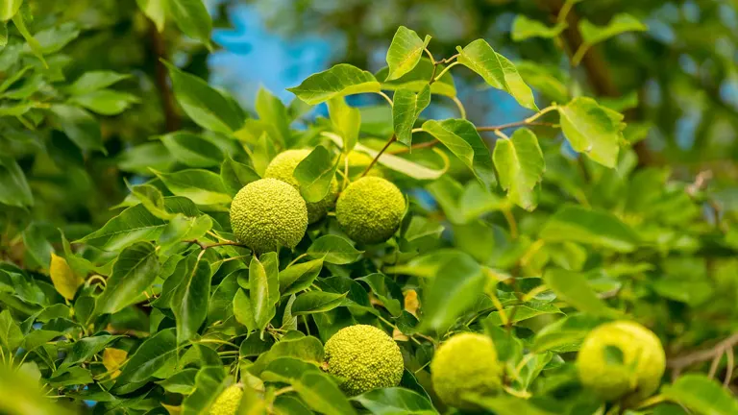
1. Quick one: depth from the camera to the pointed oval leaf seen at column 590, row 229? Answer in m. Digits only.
1.2
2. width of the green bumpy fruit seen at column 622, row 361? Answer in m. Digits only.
0.1
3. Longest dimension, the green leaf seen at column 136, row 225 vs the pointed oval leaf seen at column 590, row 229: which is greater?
green leaf
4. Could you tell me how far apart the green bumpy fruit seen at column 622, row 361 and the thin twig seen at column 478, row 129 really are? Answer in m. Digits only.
0.5
